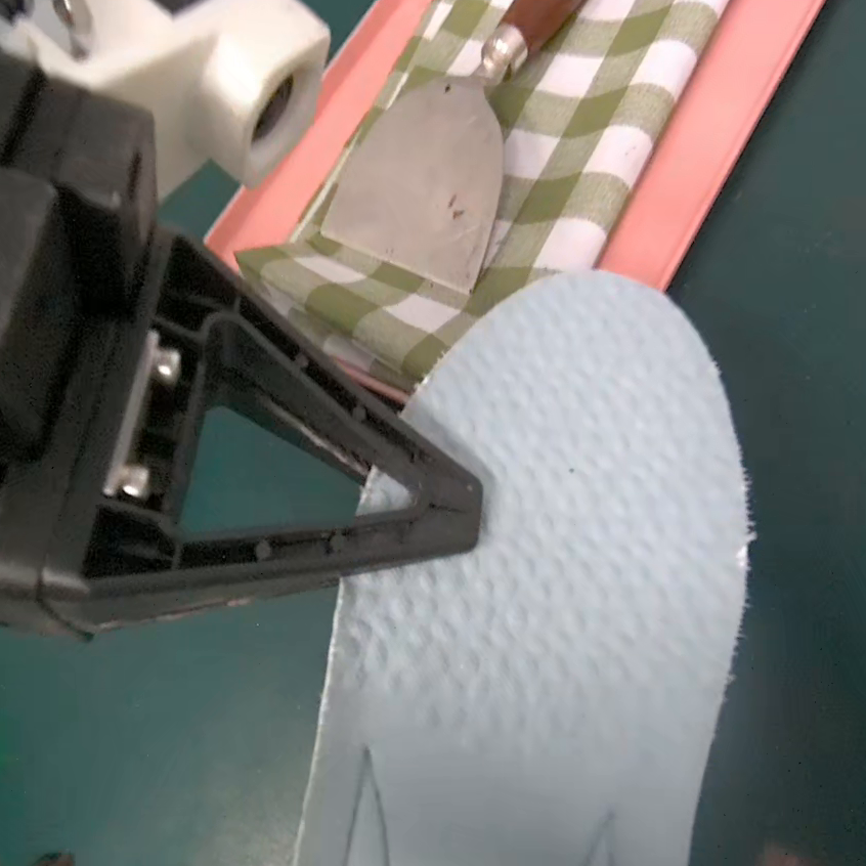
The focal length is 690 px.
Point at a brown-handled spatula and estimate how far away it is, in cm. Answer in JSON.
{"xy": [417, 195], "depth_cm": 31.6}
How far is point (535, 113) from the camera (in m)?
0.326
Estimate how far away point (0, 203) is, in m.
0.097
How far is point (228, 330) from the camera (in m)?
0.129
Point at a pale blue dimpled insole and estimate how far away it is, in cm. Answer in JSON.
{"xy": [458, 775], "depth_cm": 13.3}
